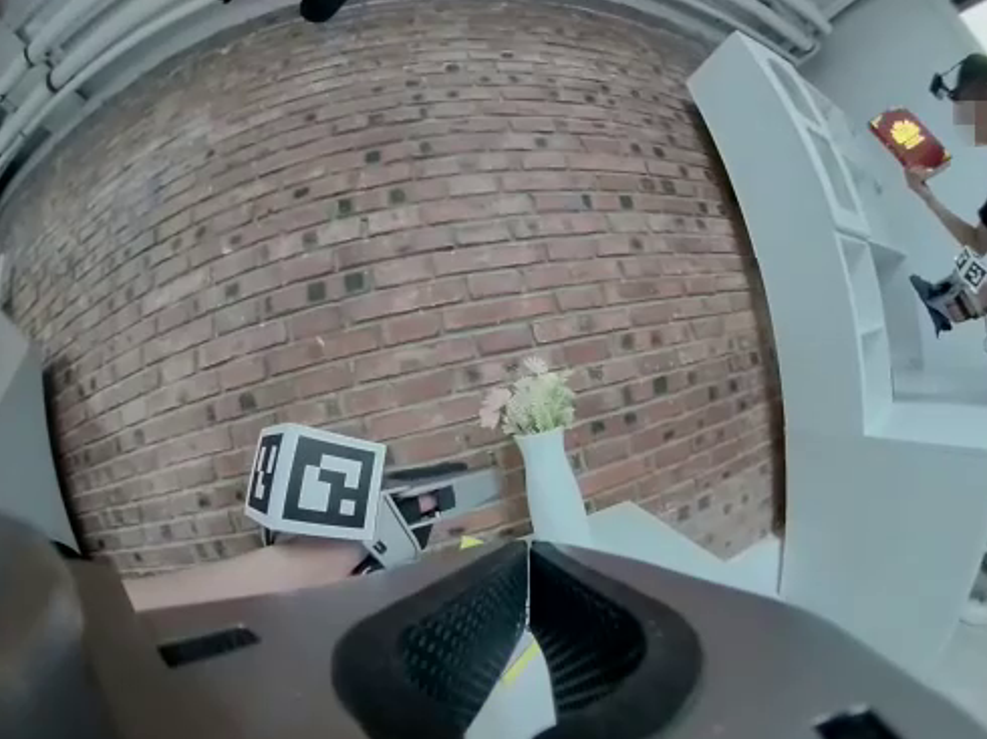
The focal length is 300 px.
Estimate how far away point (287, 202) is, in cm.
47.7
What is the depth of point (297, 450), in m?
0.153
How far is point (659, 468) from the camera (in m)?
0.711
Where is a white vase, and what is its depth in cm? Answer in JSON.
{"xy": [556, 504], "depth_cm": 45.2}
